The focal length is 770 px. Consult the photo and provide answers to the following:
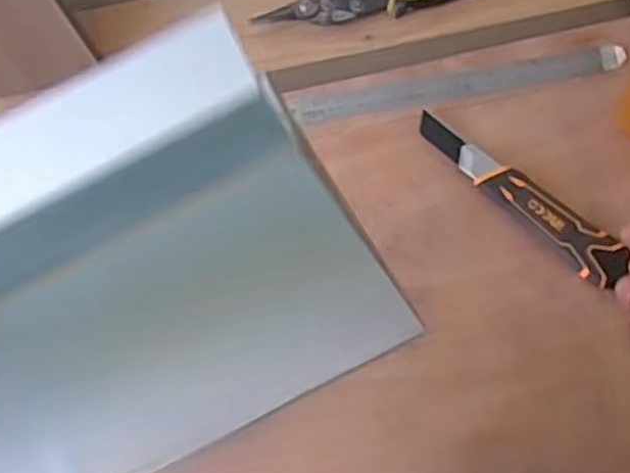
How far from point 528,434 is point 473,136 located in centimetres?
28.7

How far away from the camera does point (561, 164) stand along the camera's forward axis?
734 mm

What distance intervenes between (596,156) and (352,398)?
1.100ft

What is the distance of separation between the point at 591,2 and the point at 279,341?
46.9cm

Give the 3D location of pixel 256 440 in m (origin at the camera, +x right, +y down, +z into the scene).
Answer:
(-0.049, 0.181, 0.699)

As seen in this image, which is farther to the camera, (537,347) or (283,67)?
(283,67)

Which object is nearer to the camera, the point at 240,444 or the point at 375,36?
the point at 240,444

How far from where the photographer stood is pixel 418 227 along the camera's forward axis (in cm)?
73.6

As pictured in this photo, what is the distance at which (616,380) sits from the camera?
26.67 inches

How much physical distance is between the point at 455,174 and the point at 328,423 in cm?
26.2

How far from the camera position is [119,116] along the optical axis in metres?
0.154

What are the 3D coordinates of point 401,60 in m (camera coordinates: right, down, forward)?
(0.092, -0.182, 0.791)

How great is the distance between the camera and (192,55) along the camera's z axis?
154 mm

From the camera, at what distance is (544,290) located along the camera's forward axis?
701 millimetres

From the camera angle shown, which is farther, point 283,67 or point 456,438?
point 283,67

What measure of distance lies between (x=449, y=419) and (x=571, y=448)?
0.383ft

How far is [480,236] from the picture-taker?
2.366ft

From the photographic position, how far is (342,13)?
79.4 cm

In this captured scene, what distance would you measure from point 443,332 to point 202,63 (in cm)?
58.6

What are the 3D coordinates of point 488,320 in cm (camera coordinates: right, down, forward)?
(16.4, 7.8, 70.8)

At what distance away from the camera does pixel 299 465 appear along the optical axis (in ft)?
2.283
